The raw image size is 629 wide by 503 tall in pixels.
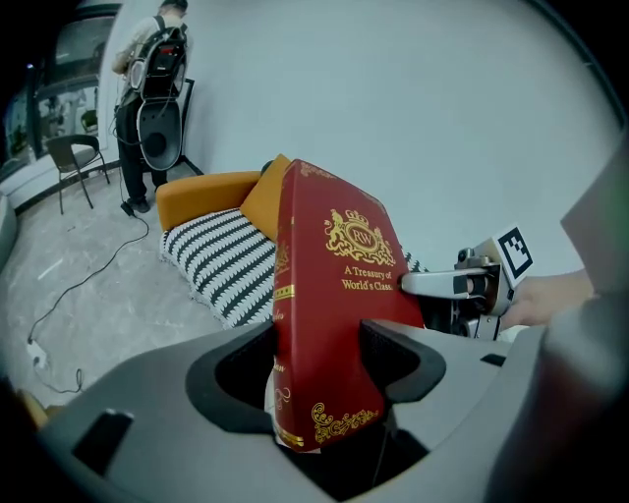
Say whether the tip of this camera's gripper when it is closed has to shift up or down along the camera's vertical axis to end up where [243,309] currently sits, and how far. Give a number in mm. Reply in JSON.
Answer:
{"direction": "down", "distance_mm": 135}

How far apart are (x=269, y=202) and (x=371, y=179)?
474 millimetres

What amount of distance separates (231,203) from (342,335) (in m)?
0.795

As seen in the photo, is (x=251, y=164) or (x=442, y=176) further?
(x=251, y=164)

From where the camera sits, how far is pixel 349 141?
1.896 ft

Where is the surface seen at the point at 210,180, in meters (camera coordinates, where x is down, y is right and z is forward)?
(-0.307, -0.450, 0.524)

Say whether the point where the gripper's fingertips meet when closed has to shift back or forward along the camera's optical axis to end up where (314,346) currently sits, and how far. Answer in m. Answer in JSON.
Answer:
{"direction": "back", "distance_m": 0.036}

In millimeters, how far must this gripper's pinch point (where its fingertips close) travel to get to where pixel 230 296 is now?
446

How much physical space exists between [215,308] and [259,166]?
33.03 inches

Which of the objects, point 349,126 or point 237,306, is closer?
point 237,306

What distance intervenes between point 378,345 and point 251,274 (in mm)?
525

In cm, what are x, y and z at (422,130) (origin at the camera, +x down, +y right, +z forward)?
(-50.0, 43.7, 42.7)

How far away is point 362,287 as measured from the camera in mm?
102

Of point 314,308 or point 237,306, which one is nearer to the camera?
point 314,308

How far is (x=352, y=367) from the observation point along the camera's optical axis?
3.05 inches

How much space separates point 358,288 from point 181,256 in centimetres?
63.5

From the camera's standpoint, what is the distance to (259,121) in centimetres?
69.1

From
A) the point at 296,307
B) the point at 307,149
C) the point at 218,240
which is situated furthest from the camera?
the point at 307,149

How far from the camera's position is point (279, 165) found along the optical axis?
649 mm

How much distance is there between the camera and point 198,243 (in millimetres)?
488

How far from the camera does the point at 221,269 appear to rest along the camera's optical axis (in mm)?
474

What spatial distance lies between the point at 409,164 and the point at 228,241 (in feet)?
2.705

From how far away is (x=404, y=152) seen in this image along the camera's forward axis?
503mm

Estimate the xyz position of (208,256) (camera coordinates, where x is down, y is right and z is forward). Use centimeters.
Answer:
(2.0, -39.3, 47.8)

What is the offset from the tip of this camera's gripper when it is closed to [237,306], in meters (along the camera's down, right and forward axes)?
(0.123, -0.261, 0.322)

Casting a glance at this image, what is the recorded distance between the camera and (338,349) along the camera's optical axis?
7.9 cm

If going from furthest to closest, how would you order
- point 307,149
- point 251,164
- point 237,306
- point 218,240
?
point 251,164 > point 307,149 > point 218,240 > point 237,306
